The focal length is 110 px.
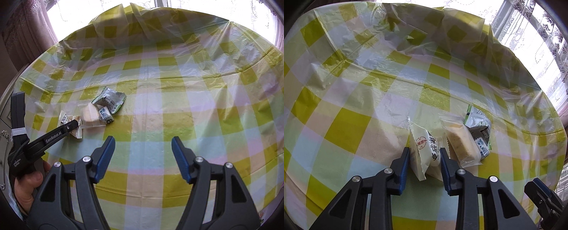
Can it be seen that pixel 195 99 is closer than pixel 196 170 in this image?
No

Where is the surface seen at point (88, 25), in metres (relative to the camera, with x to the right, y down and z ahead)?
(-0.241, -0.370, 0.324)

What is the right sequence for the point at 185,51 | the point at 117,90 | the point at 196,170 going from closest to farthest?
the point at 196,170 < the point at 117,90 < the point at 185,51

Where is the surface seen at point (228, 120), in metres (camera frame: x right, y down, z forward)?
(0.164, 0.020, 0.165)

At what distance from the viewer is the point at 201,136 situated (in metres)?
0.164

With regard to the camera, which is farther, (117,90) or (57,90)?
(57,90)

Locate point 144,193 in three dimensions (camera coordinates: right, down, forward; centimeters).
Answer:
(0.1, 12.4, 12.8)

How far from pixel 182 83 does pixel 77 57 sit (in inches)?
17.46

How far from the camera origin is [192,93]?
21.8cm

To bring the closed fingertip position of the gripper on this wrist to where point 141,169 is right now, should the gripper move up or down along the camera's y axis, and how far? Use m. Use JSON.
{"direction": "down", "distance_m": 0.055}

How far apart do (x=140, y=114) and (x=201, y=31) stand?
39.5cm

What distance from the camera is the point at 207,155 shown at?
0.143 metres

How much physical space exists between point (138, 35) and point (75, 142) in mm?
425

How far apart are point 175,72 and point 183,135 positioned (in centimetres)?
17.5

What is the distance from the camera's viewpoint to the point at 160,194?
0.123m

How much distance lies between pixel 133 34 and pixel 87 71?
23.3 cm

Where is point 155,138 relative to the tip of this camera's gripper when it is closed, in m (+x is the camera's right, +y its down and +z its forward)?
(0.020, 0.011, 0.048)

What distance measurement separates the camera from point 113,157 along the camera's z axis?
0.554 ft

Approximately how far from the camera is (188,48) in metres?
0.313

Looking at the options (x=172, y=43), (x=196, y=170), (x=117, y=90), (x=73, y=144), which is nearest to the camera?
(x=196, y=170)

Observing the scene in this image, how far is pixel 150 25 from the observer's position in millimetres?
328

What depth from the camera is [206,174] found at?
54 millimetres

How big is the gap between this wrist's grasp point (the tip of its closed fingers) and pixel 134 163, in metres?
0.059

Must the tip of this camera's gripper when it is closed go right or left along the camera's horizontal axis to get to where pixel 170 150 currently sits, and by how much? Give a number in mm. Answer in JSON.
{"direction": "right", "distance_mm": 42}

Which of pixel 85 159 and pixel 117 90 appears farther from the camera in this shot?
pixel 117 90

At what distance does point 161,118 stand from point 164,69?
158 mm

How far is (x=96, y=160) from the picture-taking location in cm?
7.3
